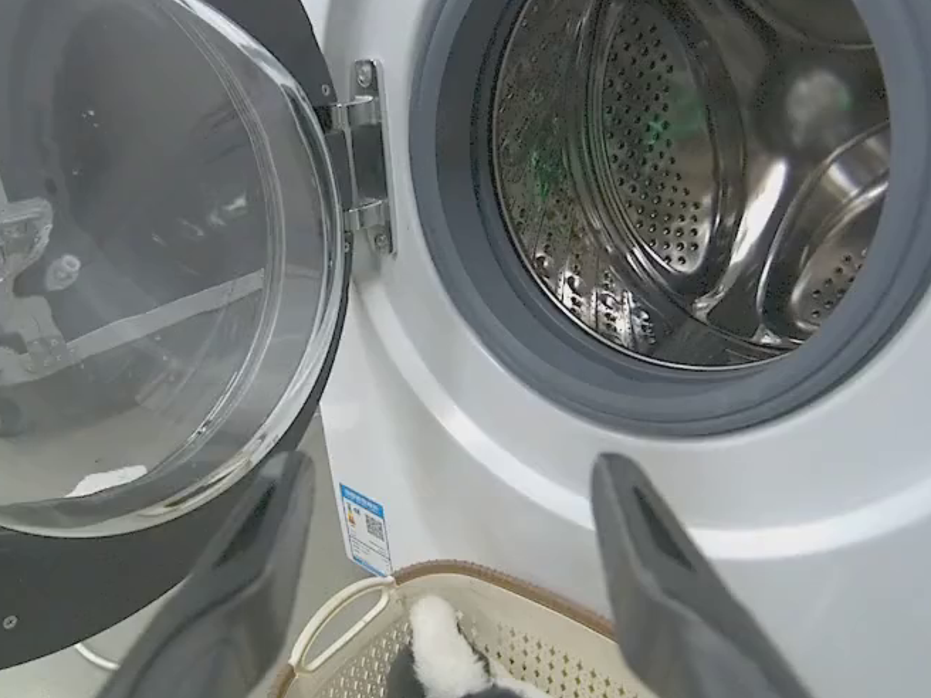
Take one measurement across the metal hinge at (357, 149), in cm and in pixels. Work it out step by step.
Real size: about 12.7 cm
Edge pixels: (351, 68), (364, 242)
Size in the image = sqrt((364 - 351)^2 + (242 - 68)^2) = 174 px
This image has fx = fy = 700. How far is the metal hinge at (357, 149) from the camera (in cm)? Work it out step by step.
Depth = focal length * real size / size in the image = 700 * 12.7 / 174 = 51.1 cm
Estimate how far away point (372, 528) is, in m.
0.738
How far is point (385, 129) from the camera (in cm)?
51.4
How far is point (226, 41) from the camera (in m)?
0.428
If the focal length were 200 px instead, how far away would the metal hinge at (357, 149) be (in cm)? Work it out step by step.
Depth = focal length * real size / size in the image = 200 * 12.7 / 174 = 14.6 cm
